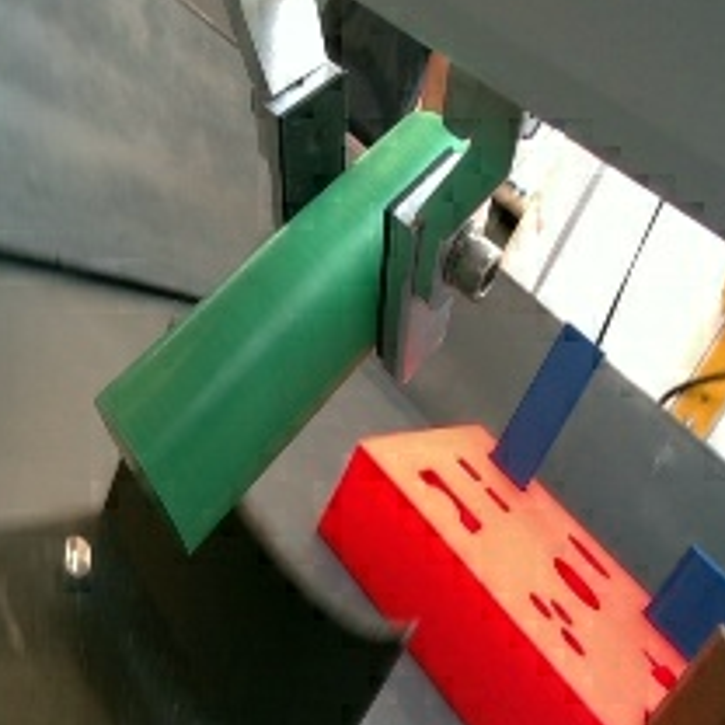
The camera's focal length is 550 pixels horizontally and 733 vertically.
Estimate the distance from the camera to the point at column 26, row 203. approximately 32.4 cm
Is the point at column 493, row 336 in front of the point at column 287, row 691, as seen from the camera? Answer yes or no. no
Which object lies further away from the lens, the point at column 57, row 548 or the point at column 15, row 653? the point at column 57, row 548
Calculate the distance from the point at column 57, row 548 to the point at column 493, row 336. approximately 47.5 cm
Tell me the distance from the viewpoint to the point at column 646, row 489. approximately 51.1 cm
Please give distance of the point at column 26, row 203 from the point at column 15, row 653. approximately 24.4 cm
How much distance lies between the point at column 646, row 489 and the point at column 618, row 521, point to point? approximately 3.3 cm
